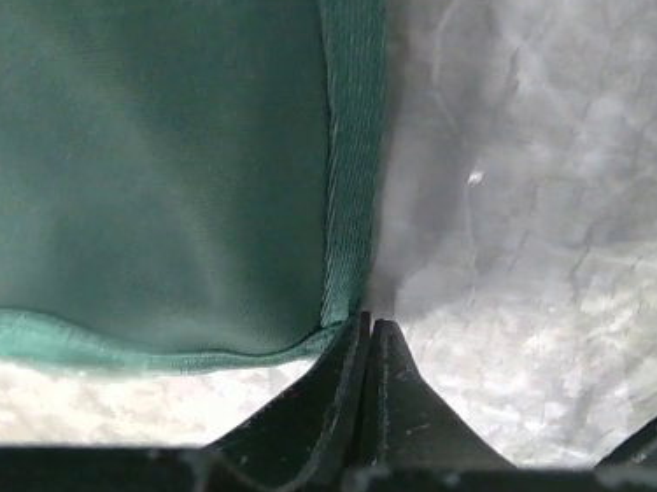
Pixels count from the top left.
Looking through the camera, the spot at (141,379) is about 0.190 m away.
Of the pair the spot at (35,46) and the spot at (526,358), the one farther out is the spot at (526,358).
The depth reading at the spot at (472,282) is 0.141 m.
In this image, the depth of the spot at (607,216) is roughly 0.120 m.
